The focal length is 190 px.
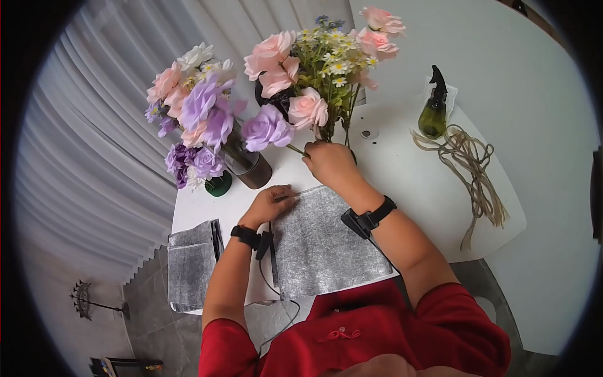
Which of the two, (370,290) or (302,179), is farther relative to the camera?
(302,179)

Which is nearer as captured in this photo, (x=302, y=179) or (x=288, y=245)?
(x=288, y=245)

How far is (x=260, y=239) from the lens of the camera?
0.437m

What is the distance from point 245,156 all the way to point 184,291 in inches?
19.06

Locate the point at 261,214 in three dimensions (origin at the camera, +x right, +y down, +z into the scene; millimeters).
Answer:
(-111, 43, 425)

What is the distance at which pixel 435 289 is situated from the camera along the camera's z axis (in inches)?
8.78

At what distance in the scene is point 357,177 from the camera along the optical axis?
1.126 feet

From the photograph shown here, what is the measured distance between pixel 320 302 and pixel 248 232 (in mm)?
321

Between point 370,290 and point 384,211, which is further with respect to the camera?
point 370,290

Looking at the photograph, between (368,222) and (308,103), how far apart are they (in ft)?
0.765

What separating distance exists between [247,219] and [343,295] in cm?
33.9

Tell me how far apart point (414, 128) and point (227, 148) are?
21.67 inches

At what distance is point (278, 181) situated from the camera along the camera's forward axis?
577 mm

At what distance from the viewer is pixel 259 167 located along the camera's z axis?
0.527 m

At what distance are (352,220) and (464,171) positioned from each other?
368mm

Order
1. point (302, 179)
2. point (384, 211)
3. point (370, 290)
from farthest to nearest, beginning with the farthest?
point (302, 179), point (370, 290), point (384, 211)

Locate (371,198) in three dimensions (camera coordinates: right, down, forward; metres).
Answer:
(0.108, 0.007, 0.334)

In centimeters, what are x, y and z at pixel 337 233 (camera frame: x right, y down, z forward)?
(6.4, 9.1, 45.1)

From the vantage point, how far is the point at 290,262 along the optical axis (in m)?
0.441

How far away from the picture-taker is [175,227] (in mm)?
628

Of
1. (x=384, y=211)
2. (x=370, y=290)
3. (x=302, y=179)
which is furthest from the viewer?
(x=302, y=179)

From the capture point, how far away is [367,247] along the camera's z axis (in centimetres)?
41.4

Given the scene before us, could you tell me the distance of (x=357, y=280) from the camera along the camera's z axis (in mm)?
389
